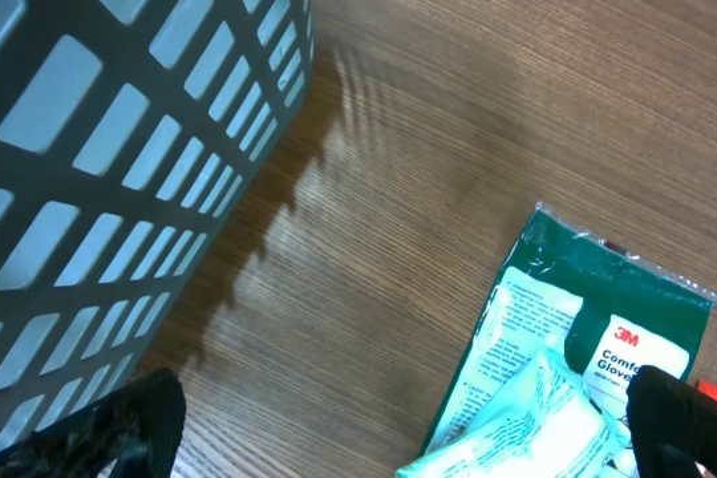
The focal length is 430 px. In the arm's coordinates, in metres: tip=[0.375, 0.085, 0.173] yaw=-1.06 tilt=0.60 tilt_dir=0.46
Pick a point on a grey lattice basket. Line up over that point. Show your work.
Grey lattice basket: at (144, 90)
Going straight down, the gripper lands at: (396, 332)
Gap right in the picture ≈ -0.073 m
Gap up in the picture ≈ 0.078 m
Picture right, in the arm's axes = (cos(yaw), sin(yaw)) = (cos(-1.06), sin(-1.06)) = (0.489, -0.872)
Picture up, in the arm's axes = (-sin(yaw), cos(yaw)) = (0.872, 0.489)
Move = gap right * picture right + gap up * picture up = -0.073 * (0.489, -0.872) + 0.078 * (0.872, 0.489) = (0.032, 0.102) m
Target = tip + move = (0.375, 0.085) + (0.032, 0.102) = (0.407, 0.187) m
Distance to move = sqrt(0.032^2 + 0.102^2) = 0.107 m
Lined up before moving (within 0.02 m)? 0.107 >= 0.02, so no
